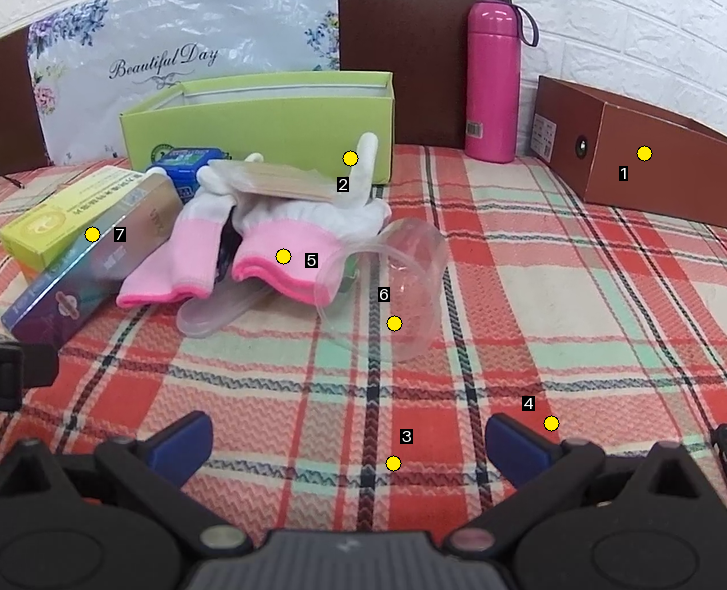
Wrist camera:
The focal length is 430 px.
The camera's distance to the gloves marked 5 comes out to 9.5 inches.
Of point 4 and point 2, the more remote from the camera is point 2.
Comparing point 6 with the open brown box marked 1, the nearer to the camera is point 6.
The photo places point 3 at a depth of 7.0 inches.
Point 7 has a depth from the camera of 9.0 inches.
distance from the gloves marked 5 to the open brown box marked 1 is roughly 14.8 inches
